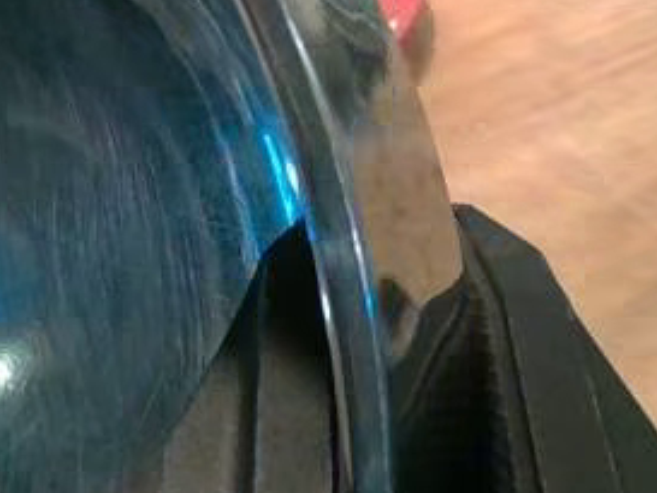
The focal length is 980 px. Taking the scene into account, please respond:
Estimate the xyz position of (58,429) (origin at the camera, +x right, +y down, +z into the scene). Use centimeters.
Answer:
(-3.6, 2.4, 13.0)

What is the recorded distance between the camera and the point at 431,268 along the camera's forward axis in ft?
0.246

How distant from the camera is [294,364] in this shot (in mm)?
73

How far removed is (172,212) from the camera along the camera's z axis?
0.114m

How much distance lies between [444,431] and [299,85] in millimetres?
28

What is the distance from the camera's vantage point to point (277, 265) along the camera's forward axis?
7.8 centimetres

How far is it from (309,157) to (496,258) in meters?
0.022

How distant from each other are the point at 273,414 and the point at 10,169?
0.071m

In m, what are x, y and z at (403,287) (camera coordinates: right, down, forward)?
(0.005, 0.003, 0.071)

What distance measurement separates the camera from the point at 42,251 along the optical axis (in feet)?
0.415

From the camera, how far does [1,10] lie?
12.0 cm

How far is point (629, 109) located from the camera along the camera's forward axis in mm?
332

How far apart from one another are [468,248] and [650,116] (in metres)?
0.266

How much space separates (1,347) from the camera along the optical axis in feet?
0.437

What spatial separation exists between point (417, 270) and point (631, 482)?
2.0cm

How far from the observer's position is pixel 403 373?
0.071 m

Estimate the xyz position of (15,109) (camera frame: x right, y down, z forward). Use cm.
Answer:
(-4.1, -1.8, 12.4)
